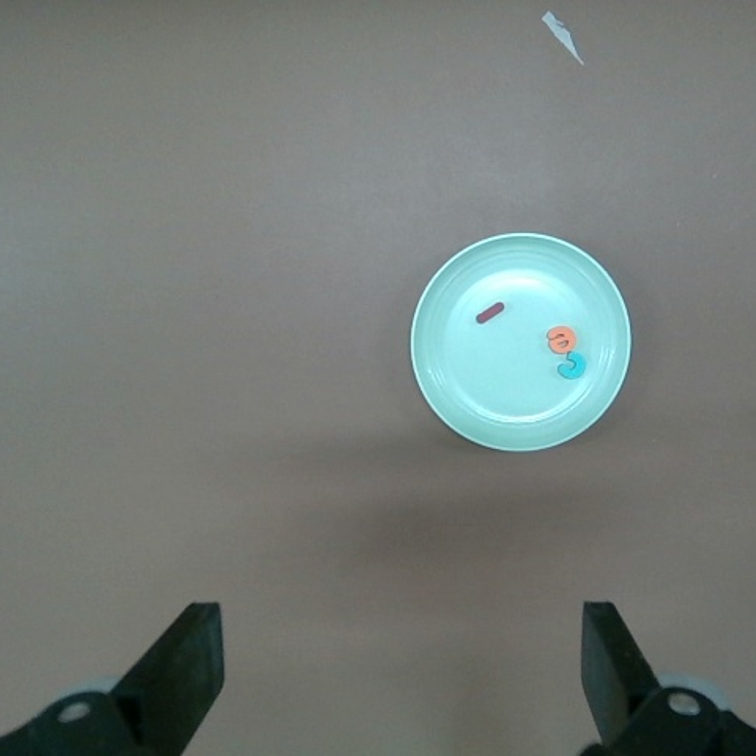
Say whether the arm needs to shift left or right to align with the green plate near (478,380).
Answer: The green plate near (478,380)? right.
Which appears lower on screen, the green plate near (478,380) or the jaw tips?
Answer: The jaw tips are lower in the photo.
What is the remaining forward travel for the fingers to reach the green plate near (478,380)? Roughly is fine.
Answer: Still 41 cm.
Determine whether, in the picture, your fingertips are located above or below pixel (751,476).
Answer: In the picture, the fingertips are below pixel (751,476).
